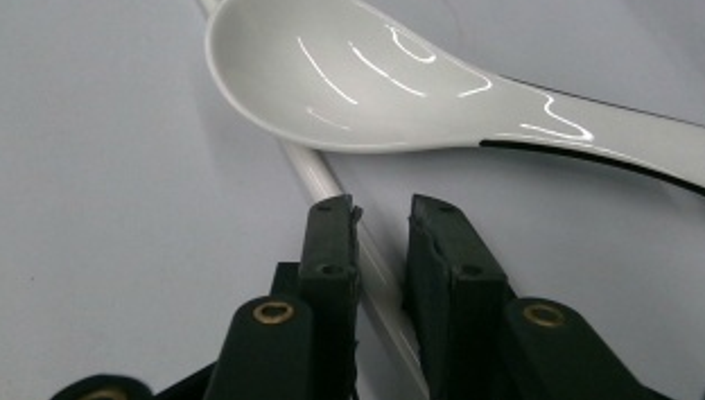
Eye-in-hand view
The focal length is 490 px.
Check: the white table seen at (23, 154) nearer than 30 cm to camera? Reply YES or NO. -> YES.
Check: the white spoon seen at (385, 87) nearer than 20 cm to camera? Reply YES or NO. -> YES.
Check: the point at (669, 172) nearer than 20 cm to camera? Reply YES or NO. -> YES.
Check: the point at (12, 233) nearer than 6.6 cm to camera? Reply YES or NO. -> NO.
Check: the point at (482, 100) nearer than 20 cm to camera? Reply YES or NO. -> YES.
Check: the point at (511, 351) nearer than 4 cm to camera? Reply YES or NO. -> NO.
